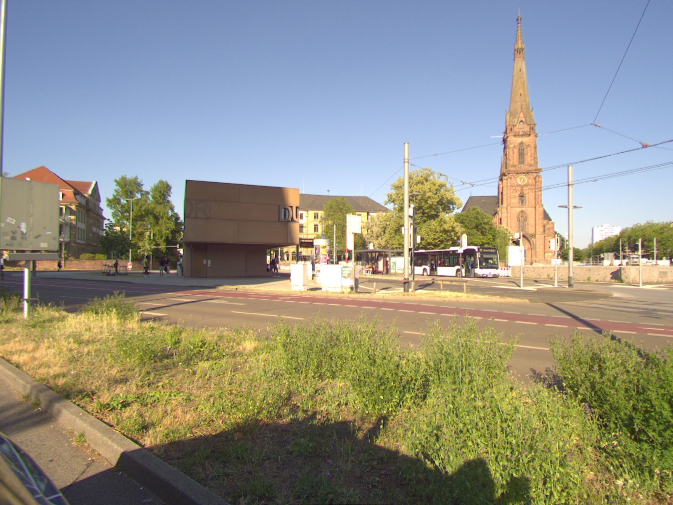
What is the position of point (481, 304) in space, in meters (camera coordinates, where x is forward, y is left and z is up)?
(14.85, -5.19, -1.83)

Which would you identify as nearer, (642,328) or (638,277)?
(642,328)

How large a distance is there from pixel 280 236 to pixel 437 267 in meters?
16.5

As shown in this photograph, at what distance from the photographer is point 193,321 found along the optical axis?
1111 centimetres

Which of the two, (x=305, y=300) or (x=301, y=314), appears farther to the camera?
(x=305, y=300)

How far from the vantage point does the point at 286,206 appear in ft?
117

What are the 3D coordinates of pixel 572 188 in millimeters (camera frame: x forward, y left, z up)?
(24550, -14101, 3719)

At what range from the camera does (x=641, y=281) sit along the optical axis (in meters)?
33.9

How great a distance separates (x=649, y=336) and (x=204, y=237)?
30127 mm

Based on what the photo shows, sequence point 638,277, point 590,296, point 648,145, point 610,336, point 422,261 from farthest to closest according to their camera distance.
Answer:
point 422,261, point 638,277, point 590,296, point 648,145, point 610,336

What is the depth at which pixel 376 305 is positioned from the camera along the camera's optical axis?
14.2 metres

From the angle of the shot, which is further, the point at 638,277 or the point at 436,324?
the point at 638,277

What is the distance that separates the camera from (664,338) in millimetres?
8286

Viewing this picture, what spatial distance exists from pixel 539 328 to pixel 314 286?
58.9ft

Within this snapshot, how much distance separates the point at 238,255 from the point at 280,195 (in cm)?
671

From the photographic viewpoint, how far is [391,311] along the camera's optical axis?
1284cm

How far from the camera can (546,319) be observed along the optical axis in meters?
11.1

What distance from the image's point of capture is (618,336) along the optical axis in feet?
28.3

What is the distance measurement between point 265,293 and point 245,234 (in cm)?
1484

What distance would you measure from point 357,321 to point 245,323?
2.80 metres

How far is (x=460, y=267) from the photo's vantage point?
3523cm

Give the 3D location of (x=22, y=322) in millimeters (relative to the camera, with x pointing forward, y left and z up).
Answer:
(9702, 7046, -1533)

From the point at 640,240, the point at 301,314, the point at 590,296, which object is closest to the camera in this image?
the point at 301,314
